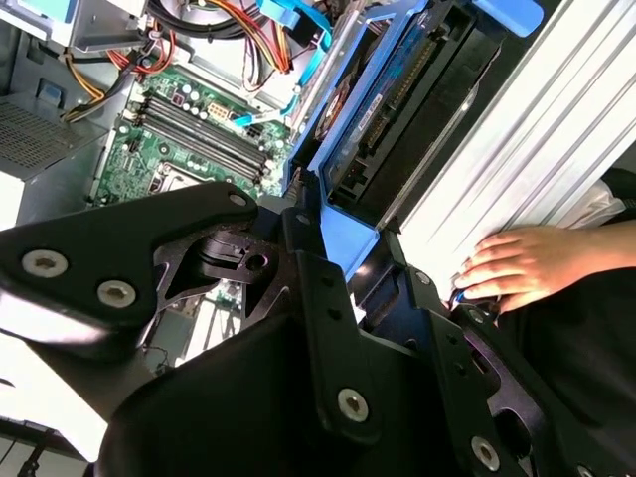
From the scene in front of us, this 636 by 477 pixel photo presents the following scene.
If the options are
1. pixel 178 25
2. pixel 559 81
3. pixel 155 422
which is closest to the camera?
pixel 155 422

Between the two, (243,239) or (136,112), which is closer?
(243,239)

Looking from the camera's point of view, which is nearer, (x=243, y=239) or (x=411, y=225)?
(x=243, y=239)

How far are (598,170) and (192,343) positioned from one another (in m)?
0.524

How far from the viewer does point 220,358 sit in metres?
0.070

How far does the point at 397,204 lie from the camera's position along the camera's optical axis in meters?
0.150

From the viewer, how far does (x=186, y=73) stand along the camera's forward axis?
39.1 cm

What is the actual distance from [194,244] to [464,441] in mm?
74

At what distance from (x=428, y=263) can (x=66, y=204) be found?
431mm

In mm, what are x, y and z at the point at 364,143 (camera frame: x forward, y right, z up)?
(144, 17, 34)

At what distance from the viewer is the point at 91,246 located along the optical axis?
0.071 meters

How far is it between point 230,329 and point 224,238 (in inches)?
16.32

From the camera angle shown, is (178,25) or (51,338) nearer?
(51,338)

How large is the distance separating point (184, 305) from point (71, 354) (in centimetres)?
44.5

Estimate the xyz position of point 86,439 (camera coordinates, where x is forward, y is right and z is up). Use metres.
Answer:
(0.062, -0.037, -0.032)

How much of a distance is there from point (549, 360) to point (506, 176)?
0.461 m

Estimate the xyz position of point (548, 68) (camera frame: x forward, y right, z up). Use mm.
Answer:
(416, 248, 180)

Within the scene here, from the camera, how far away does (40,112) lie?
37.8cm

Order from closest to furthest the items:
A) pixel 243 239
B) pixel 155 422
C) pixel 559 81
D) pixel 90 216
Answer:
pixel 155 422 < pixel 90 216 < pixel 243 239 < pixel 559 81

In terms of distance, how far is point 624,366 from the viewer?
25.00 inches

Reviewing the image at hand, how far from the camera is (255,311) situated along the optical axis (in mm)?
106

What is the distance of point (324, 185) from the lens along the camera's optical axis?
0.156m

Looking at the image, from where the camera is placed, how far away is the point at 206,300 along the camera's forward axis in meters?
0.521
